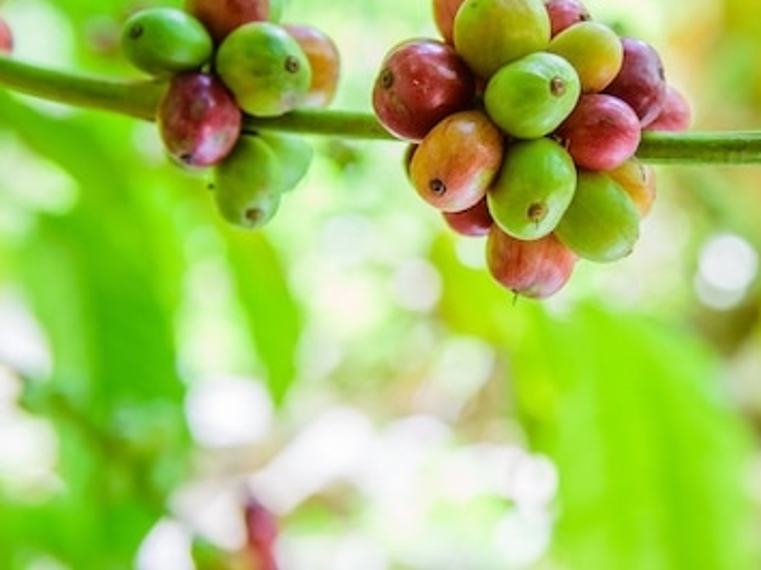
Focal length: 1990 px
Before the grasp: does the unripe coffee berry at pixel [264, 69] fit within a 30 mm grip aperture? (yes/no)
Yes.

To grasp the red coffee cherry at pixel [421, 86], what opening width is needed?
To fit around the red coffee cherry at pixel [421, 86], the fingers should spread 12 mm.

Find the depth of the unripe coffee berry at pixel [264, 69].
Measured from the camera, the unripe coffee berry at pixel [264, 69] is 303 mm away.

